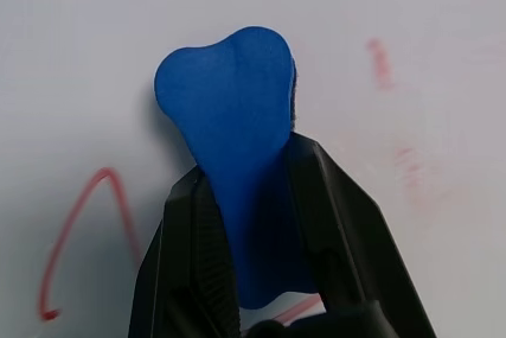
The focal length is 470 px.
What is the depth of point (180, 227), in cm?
10.2
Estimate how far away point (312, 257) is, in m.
0.084
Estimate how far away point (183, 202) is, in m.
0.110
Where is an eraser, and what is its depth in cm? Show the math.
Position in the image: (230, 141)
Edge pixels: (213, 44), (294, 291)
Span in the image = sqrt((294 - 213)^2 + (291 - 44)^2) = 260 px
Real span ≈ 7.3 cm
Distance = focal length * real span / span in the image = 470 * 7.3 / 260 = 13.2 cm
